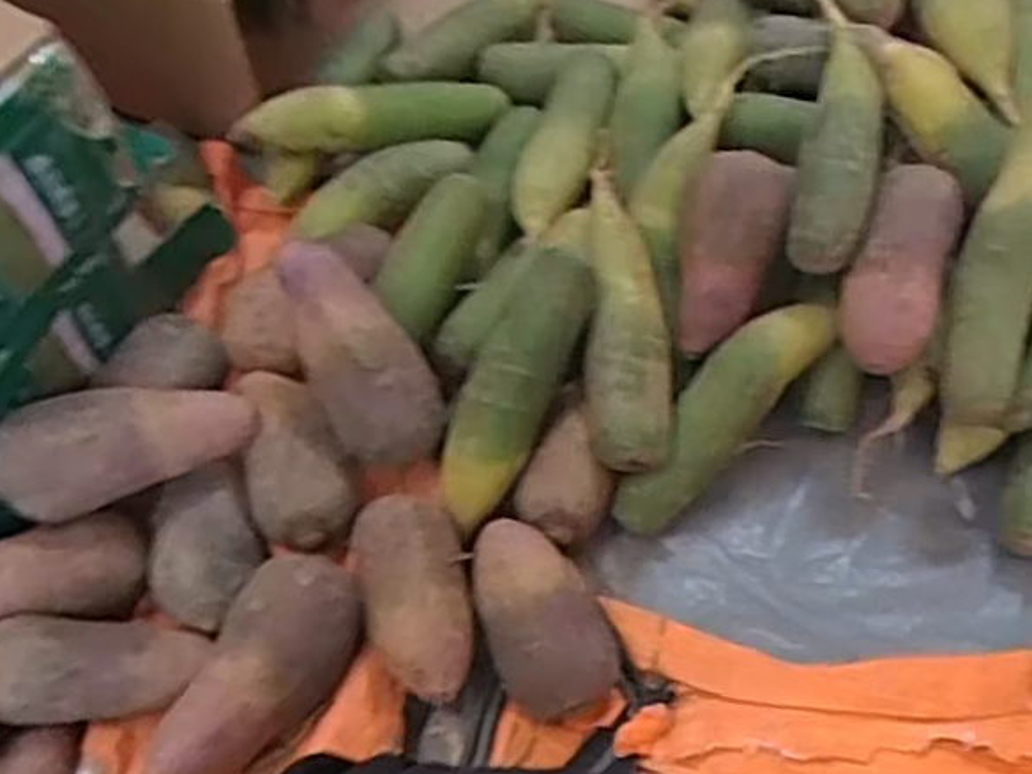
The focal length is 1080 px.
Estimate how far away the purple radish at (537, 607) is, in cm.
70.7
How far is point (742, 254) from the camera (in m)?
0.723
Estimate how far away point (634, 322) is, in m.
0.714
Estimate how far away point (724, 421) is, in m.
0.725
